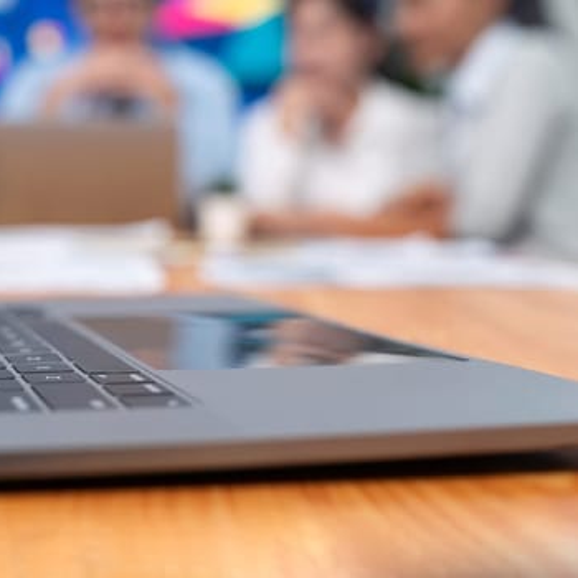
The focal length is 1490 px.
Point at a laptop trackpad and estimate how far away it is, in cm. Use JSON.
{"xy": [248, 342], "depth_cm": 46.5}
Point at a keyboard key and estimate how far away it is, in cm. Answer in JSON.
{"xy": [80, 349], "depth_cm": 45.2}
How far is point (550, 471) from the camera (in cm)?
38.2
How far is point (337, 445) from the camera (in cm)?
37.2
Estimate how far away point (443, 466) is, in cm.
38.4
